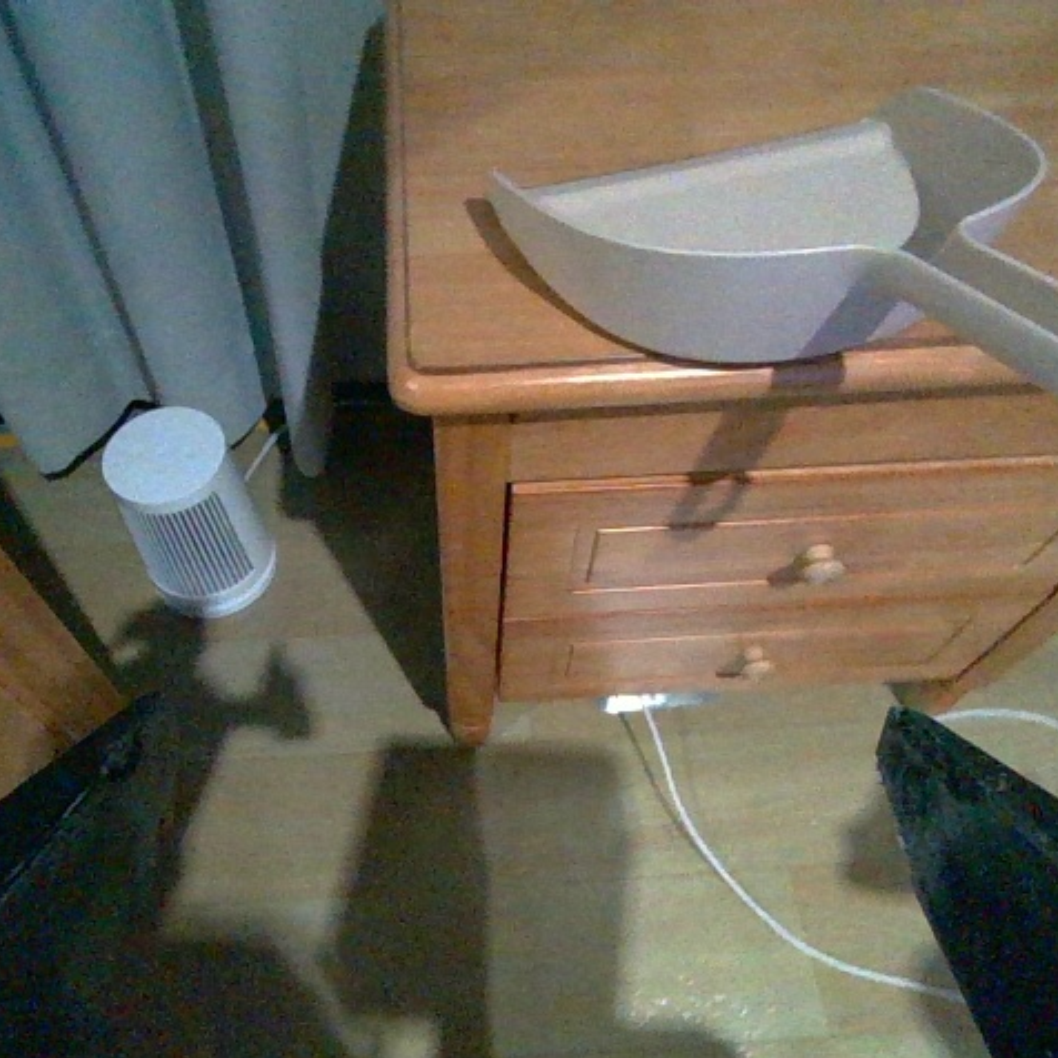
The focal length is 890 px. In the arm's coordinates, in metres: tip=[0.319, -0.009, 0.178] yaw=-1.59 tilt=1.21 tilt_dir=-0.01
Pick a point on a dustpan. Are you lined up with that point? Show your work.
Dustpan: at (659, 272)
Where the gripper would land if lowered straight down: (474, 1014)
Error right in the image ≈ 0.068 m
Error up in the image ≈ 0.241 m
Image right, in the arm's axes = (cos(yaw), sin(yaw)) = (cos(-1.59), sin(-1.59)) = (-0.019, -1.000)
Image up, in the arm's axes = (-sin(yaw), cos(yaw)) = (1.000, -0.019)
Move = error right · image right + error up · image up = 0.068 · (-0.019, -1.000) + 0.241 · (1.000, -0.019) = (0.240, -0.073) m
New position = tip + move = (0.319, -0.009) + (0.240, -0.073) = (0.559, -0.082) m
Length of the move = √(0.240² + (-0.073)²) = 0.251 m
Lined up (within 0.02 m)? 0.251 ≥ 0.02, so no
